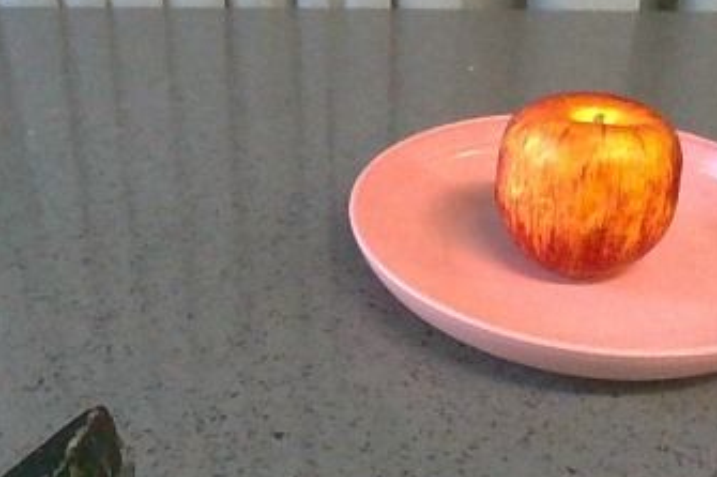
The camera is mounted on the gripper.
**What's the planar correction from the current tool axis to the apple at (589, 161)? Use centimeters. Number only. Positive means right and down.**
6.3, 5.8

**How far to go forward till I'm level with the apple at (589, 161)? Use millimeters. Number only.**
199

